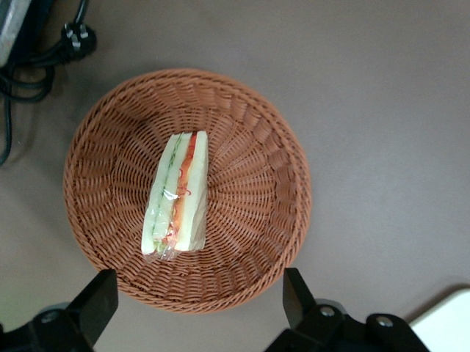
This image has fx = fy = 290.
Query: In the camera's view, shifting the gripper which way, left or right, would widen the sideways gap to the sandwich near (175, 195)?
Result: Right.
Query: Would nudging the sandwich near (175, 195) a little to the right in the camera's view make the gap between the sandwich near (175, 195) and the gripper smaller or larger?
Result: Smaller.
